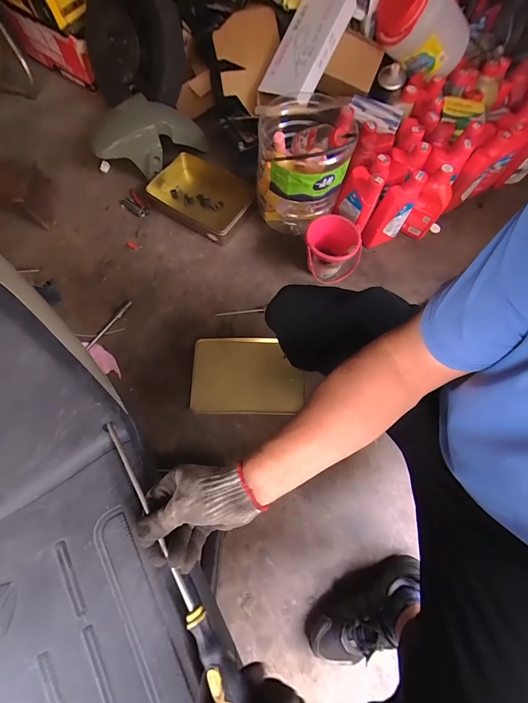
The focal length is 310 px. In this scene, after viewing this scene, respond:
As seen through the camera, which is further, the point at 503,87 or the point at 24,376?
the point at 503,87

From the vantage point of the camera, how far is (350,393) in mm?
341

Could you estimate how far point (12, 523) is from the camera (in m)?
0.350

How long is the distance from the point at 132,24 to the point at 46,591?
1.449m

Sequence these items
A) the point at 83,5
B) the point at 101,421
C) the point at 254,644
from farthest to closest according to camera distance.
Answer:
the point at 83,5 > the point at 254,644 > the point at 101,421

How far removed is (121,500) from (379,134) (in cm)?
113.7

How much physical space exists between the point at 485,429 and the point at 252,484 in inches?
9.28

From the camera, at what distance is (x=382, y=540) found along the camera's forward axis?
737 mm

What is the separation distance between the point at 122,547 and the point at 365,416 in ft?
1.038

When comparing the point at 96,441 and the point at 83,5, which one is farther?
the point at 83,5

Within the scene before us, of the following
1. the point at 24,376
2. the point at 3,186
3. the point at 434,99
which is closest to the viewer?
the point at 24,376

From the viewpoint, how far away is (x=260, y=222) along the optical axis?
1039mm

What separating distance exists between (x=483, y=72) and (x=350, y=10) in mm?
487

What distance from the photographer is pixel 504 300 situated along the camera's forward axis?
0.235 metres

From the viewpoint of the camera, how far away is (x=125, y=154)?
3.333 feet

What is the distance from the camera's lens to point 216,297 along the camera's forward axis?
938mm

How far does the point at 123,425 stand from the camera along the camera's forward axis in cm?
39.5

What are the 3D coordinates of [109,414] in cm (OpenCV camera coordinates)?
(-18.7, 7.7, 37.3)

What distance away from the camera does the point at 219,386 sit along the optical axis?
2.745ft

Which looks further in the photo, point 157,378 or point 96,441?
point 157,378

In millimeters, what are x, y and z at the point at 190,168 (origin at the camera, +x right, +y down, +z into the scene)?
(-264, -662, 1110)

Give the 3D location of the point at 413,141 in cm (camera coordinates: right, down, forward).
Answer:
(45.7, -64.1, 93.7)

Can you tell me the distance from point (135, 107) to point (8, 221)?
545 mm
